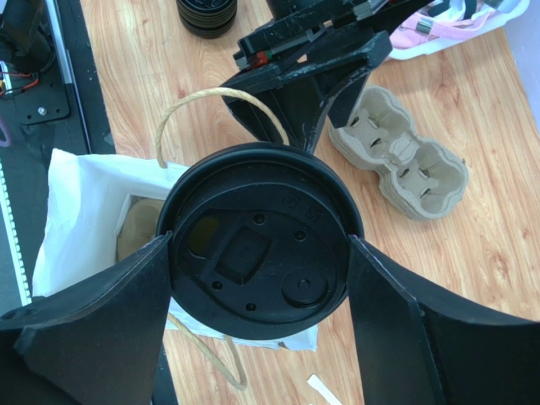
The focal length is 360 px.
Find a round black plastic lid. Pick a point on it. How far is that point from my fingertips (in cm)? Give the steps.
Where the fingertips would meet: pixel (256, 243), depth ≈ 14.9 cm
Round black plastic lid: pixel (257, 243), depth ≈ 14.3 cm
Ahead = object depth - fingertip depth = 14.3 - 14.9 = -0.6 cm
Right of the fingertips ≈ 0.1 cm
Down from the fingertips ≈ -0.1 cm
Total distance = √(ahead² + right² + down²) = √((-0.6)² + 0.1² + (-0.1)²) = 0.6 cm
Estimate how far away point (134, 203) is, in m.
0.495
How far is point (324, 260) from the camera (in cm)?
14.5
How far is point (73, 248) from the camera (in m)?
0.303
